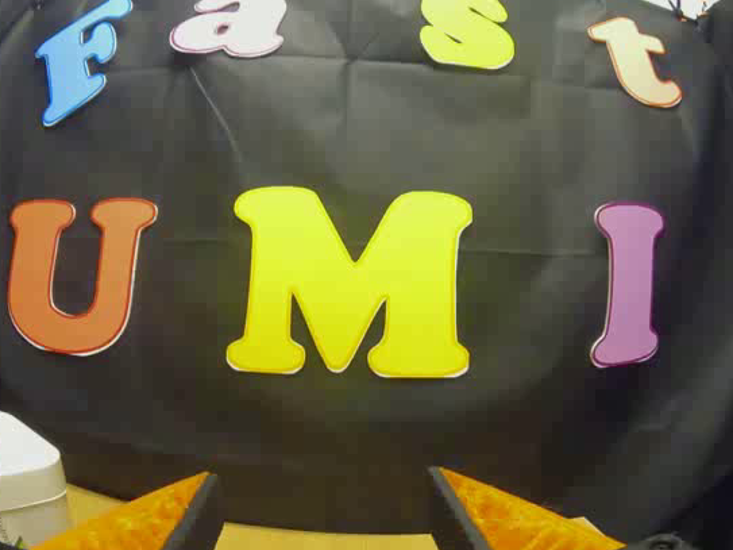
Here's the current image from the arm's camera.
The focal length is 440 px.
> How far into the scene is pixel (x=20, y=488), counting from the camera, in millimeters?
Close to 246 millimeters.
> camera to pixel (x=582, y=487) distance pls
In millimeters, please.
Somewhere near 655 millimeters.
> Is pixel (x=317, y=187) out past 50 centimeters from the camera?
Yep.
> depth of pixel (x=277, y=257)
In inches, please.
It's roughly 25.7 inches from the lens.
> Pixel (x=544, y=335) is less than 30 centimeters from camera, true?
Nope.
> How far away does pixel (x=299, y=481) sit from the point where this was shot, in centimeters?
63.8 centimeters, roughly.
